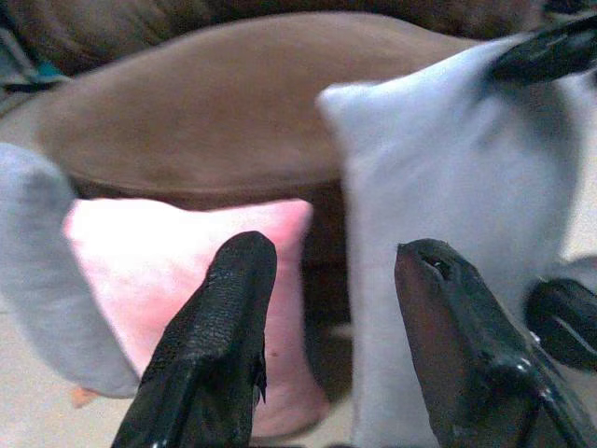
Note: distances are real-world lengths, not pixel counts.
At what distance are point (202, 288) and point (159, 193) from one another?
0.39 metres

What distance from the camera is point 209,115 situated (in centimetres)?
43.4

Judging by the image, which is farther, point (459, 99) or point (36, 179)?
point (36, 179)

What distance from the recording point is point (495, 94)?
290 mm

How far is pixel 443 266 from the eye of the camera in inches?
3.07

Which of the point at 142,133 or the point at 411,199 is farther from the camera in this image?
the point at 142,133

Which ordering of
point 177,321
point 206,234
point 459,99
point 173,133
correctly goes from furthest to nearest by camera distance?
point 173,133
point 206,234
point 459,99
point 177,321

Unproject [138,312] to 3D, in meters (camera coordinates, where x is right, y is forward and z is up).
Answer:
(-0.171, 0.394, -0.091)

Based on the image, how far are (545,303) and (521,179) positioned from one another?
0.12 metres

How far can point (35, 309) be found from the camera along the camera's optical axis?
0.50m

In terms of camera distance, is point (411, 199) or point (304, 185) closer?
point (411, 199)

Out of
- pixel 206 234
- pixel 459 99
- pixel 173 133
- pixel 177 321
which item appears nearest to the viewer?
pixel 177 321

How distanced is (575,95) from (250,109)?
0.30m

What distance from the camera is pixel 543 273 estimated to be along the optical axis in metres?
0.35

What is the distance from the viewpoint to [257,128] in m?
0.41

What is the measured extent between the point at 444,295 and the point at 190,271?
324 mm

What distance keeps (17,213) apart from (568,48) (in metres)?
0.53

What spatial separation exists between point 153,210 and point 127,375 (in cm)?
33.6

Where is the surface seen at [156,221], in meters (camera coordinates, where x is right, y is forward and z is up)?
(-0.148, 0.383, 0.004)

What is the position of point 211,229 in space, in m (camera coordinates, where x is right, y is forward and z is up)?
(-0.087, 0.364, -0.004)

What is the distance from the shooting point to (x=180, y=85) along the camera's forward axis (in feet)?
1.57

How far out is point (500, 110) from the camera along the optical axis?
0.29 m

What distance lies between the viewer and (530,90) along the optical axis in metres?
0.29
